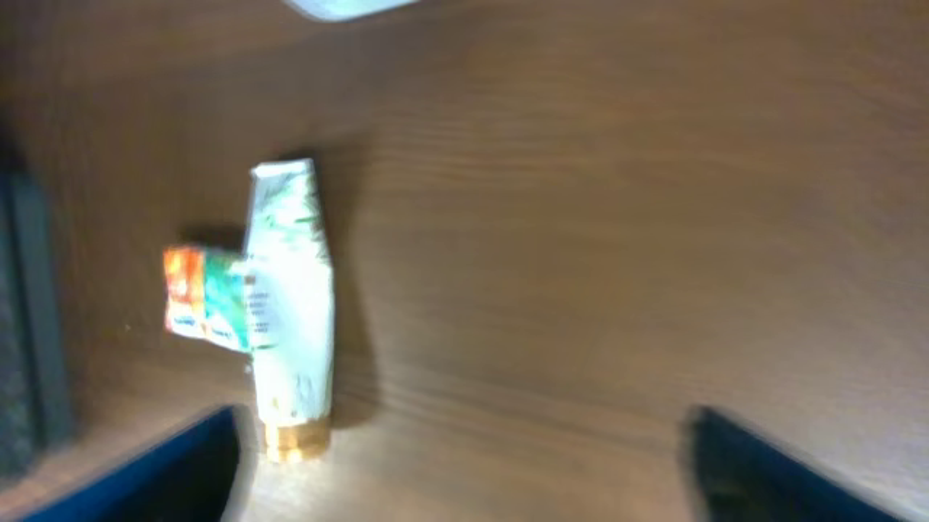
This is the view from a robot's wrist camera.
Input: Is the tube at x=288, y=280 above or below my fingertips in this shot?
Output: above
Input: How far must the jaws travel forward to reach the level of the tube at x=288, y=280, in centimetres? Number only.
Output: 21.9
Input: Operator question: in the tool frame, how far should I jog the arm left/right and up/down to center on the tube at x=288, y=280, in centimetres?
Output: 12.1 left / 7.8 down
